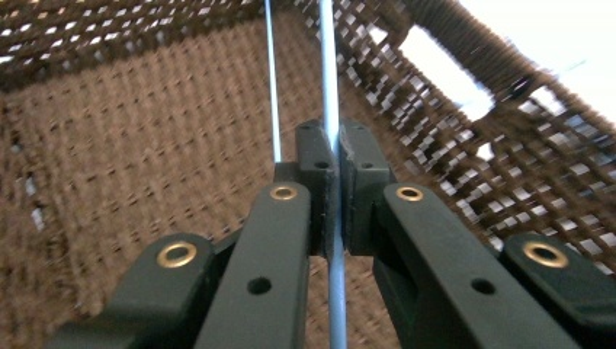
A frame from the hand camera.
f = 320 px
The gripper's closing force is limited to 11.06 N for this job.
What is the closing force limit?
11.06 N
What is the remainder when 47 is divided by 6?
The remainder is 5.
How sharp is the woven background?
Somewhat blurry
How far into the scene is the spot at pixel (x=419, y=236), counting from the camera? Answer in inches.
Roughly 2.5 inches.
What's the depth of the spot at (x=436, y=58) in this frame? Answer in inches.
Somewhere near 8.7 inches.
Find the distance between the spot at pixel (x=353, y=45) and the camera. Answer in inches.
That's 10.4 inches.
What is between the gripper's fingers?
A long, thin light blue strand or rod is between the gripper's fingers.
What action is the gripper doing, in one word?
Grasping
